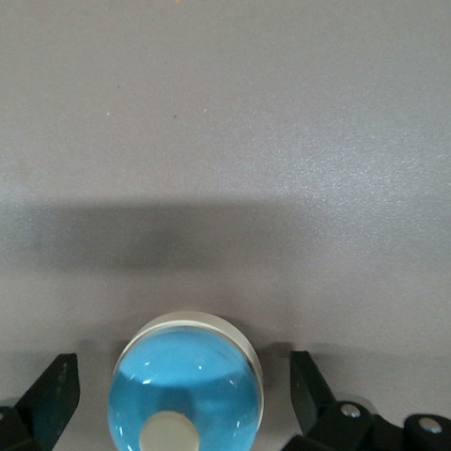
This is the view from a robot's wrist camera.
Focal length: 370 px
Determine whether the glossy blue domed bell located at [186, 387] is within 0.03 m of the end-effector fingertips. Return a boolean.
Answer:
false
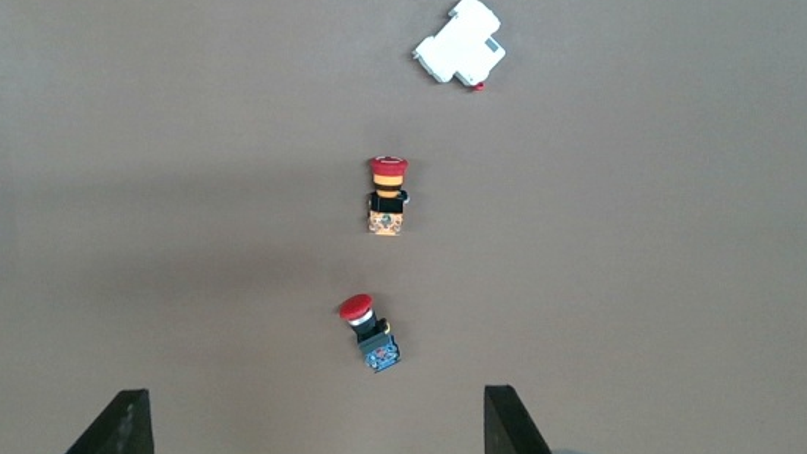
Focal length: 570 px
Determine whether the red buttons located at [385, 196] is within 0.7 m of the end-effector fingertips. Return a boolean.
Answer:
true
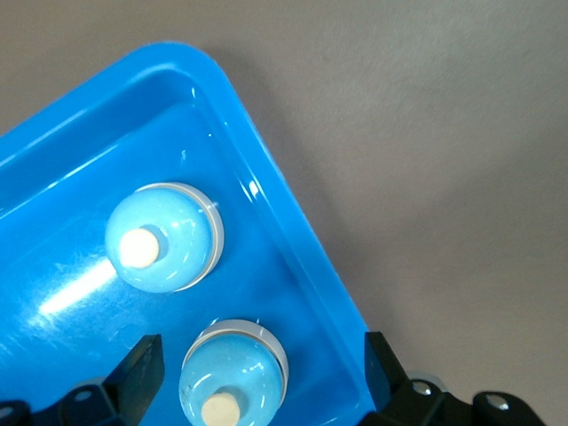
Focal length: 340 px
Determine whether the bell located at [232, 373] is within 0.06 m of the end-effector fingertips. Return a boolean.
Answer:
true
